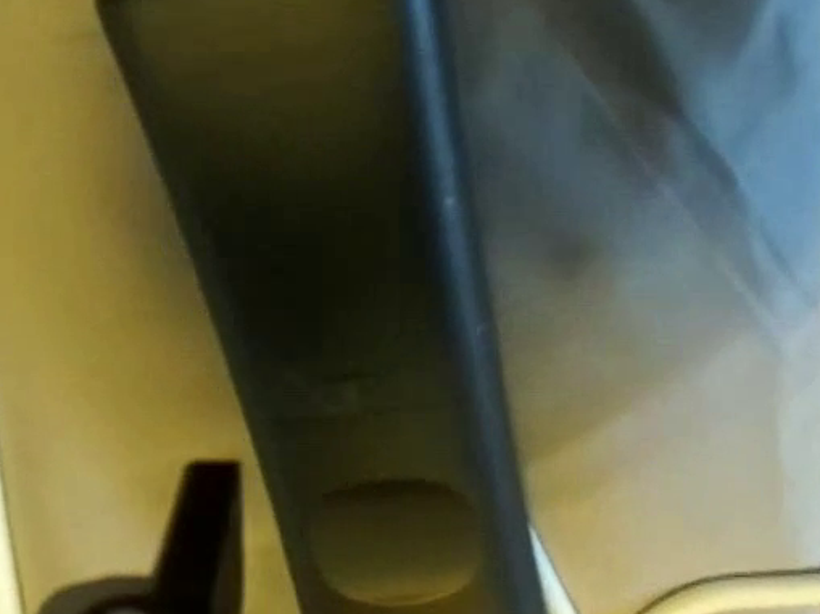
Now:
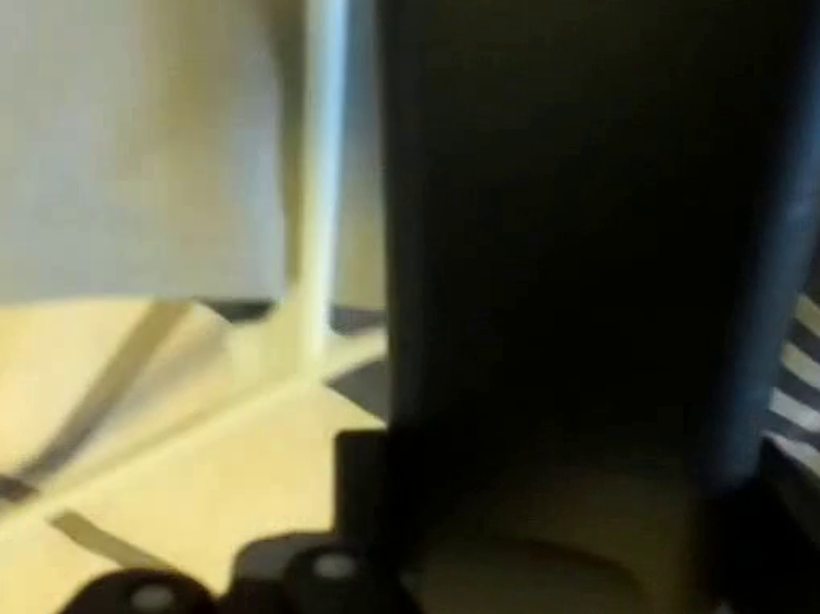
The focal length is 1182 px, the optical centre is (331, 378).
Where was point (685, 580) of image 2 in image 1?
moved
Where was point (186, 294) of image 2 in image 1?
out of view
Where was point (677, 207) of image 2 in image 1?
moved
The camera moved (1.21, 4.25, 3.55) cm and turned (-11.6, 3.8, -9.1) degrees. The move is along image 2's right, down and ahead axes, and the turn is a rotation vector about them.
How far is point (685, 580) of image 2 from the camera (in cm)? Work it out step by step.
Same point in image 1: it moved, so can't triangulate
Estimated depth: about 15.0 cm
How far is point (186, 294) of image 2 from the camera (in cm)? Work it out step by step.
Same point in image 1: out of view, so can't triangulate
Estimated depth: about 23.5 cm
